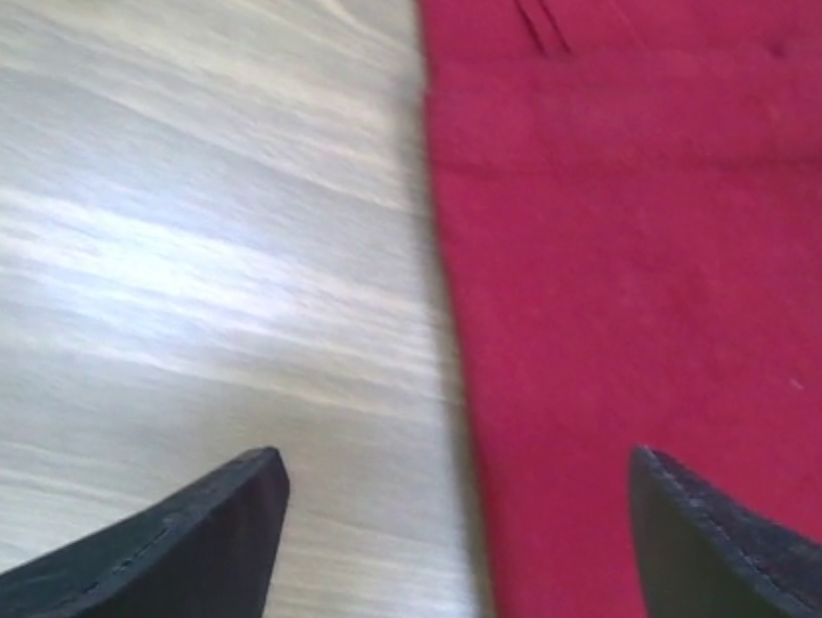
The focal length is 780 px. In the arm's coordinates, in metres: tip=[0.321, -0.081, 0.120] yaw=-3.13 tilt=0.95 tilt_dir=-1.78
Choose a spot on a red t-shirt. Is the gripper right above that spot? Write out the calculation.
Red t-shirt: pixel (739, 289)
Spot straight below the gripper: (369, 436)
Gap right in the picture ≈ 0.135 m
Gap up in the picture ≈ 0.051 m
Picture right, in the arm's axes = (cos(yaw), sin(yaw)) = (cos(-3.13), sin(-3.13)) = (-1.000, -0.012)
Picture up, in the arm's axes = (-sin(yaw), cos(yaw)) = (0.012, -1.000)
Move = gap right * picture right + gap up * picture up = 0.135 * (-1.000, -0.012) + 0.051 * (0.012, -1.000) = (-0.134, -0.053) m
New position = tip + move = (0.321, -0.081) + (-0.134, -0.053) = (0.187, -0.134) m
Length of the move = sqrt((-0.134)^2 + (-0.053)^2) = 0.144 m
Lined up (within 0.02 m)? 0.144 >= 0.02, so no
